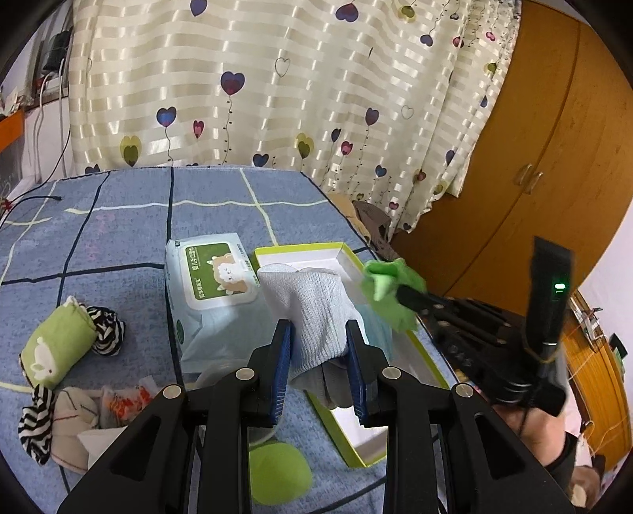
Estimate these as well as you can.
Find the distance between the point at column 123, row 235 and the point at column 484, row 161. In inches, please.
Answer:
43.9 inches
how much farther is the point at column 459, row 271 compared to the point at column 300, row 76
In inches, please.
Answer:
16.5 inches
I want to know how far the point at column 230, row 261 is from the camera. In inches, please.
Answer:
9.1 inches
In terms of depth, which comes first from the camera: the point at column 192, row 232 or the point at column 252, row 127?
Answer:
the point at column 192, row 232
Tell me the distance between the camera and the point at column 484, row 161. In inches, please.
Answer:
28.6 inches
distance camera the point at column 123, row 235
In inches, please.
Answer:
10.9 inches
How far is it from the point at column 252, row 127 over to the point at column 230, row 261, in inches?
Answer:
18.5 inches
